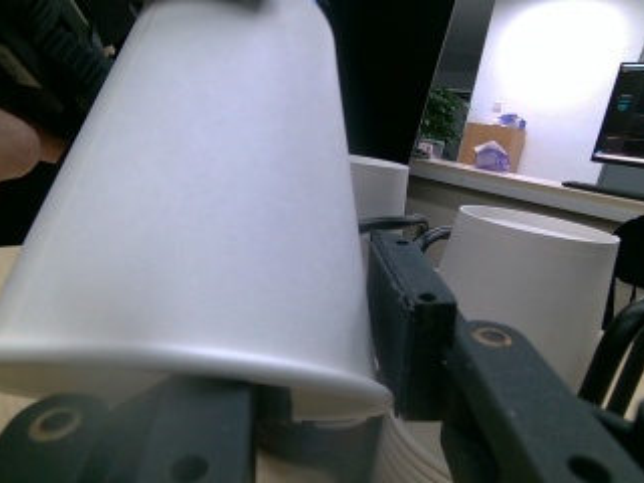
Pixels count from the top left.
Between point (67, 308) and point (588, 103), how much farther out is the latter? Round it. Say it as you would aloud. Two hundred forty-six centimetres
Between point (89, 314) and point (566, 43), how much farther out is the latter? Round it. Say it as you would aloud. Two hundred fifty-two centimetres
Between point (518, 347) and point (568, 81), how much farther out is the latter? Round it. Say it as you would aloud. Two hundred fifty-one centimetres
Tell me the distance from the viewpoint to point (401, 266). Round it. Say it as you would aloud. Nine centimetres
